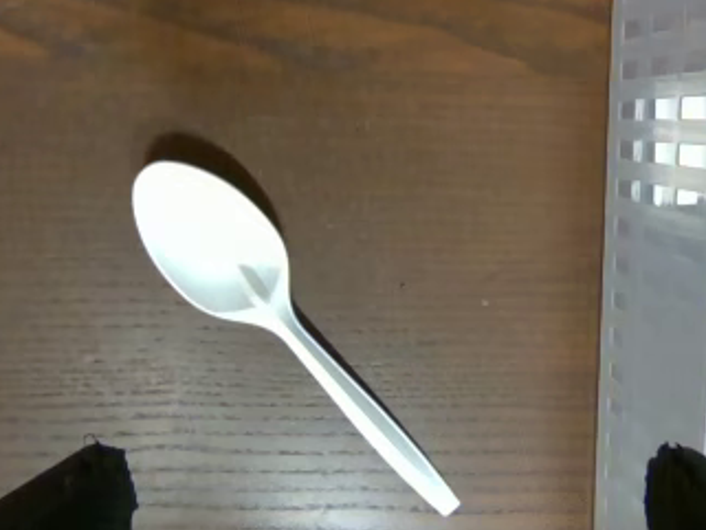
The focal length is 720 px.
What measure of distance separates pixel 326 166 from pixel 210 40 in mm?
56

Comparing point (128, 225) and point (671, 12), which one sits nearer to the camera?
point (671, 12)

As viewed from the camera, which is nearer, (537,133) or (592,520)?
(537,133)

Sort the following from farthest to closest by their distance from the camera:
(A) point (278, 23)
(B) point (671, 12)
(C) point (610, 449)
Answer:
(C) point (610, 449) > (A) point (278, 23) > (B) point (671, 12)

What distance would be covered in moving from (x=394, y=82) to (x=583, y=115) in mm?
72

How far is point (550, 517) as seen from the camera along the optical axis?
0.936 feet

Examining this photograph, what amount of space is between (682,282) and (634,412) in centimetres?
6.0

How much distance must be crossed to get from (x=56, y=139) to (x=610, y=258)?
19.8cm

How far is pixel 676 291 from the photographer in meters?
0.22

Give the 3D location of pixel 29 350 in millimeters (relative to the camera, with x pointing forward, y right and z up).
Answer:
(246, -109, -29)

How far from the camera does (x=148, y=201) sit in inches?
9.12

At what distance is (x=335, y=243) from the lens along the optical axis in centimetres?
25.3

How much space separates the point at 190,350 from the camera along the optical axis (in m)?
0.25

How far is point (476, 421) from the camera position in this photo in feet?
0.90

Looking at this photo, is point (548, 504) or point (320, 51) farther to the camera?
point (548, 504)

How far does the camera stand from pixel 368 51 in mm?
241

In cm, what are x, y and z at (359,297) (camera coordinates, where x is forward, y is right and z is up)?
(25.8, 0.3, -1.1)

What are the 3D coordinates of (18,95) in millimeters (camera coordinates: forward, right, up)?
(229, -106, 54)

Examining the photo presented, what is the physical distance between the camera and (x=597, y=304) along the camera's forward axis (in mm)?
271

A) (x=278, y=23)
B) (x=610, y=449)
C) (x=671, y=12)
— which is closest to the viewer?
(x=671, y=12)

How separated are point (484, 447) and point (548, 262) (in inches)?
2.95

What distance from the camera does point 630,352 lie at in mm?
253

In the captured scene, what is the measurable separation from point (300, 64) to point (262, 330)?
0.305ft
